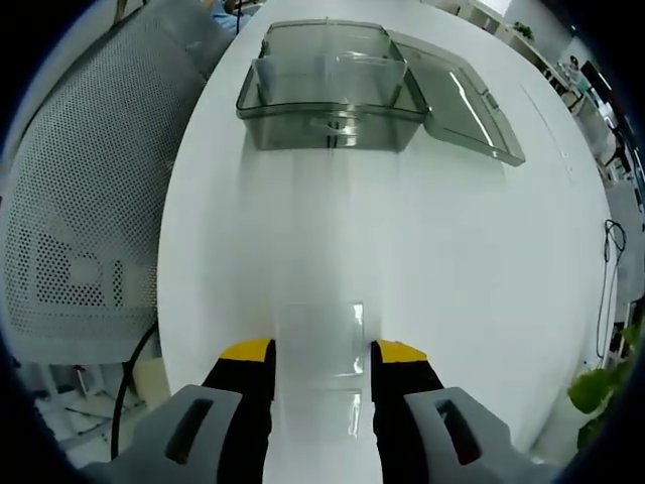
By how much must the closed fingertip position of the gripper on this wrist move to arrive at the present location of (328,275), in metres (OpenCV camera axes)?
(-0.001, -0.044, 0.002)

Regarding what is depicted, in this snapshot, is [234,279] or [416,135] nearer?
[234,279]

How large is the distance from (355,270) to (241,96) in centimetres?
13.0

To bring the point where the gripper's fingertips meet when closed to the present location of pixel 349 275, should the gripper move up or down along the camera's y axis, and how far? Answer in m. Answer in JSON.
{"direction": "up", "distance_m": 0.044}

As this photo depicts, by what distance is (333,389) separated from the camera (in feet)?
0.38

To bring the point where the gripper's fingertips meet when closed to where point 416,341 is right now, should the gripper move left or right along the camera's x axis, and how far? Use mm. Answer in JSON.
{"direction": "right", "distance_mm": 57}

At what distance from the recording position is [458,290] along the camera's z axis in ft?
0.41

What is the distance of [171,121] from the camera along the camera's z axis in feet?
0.52

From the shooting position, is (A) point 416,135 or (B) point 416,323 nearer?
(B) point 416,323

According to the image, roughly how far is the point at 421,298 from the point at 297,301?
7.9 centimetres

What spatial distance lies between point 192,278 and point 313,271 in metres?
0.08

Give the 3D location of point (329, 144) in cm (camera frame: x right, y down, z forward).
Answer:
(0.4, -7.2, 13.8)

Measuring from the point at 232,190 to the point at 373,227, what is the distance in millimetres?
100

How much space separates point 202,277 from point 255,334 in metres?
0.05

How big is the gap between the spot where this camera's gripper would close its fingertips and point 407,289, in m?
0.06

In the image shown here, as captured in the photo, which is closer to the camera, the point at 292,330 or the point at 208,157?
the point at 292,330

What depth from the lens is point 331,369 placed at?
11.7 centimetres

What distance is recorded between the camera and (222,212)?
0.14m

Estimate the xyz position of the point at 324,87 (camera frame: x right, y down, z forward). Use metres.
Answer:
(0.001, -0.146, 0.156)

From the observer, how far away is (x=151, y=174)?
141mm

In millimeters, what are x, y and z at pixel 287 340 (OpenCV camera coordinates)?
(-22, 57, 120)

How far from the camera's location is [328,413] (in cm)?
11.0

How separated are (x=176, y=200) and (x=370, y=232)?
0.15m

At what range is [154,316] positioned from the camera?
127 mm

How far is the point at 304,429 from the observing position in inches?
4.23
